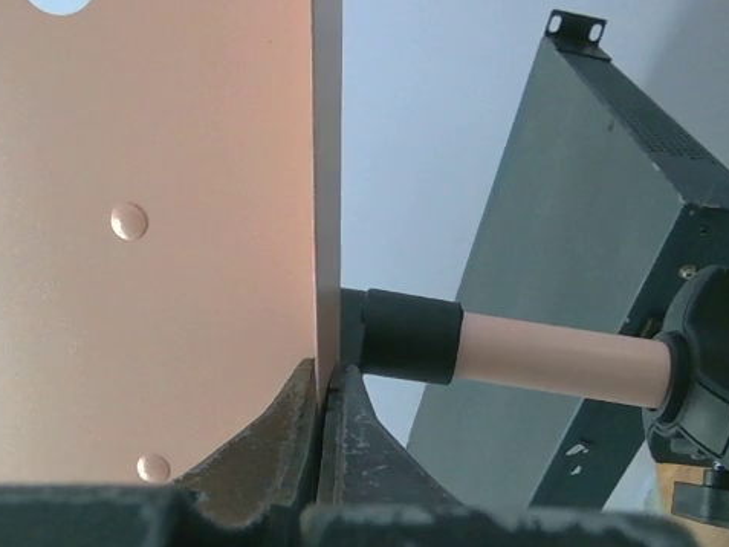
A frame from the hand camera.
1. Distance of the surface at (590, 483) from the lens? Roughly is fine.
35 cm
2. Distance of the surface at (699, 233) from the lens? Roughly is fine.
27 cm
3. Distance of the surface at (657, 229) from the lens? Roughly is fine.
28 cm
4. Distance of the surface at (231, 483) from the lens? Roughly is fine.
8 cm
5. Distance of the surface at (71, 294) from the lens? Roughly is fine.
16 cm
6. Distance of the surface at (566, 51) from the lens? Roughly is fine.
47 cm
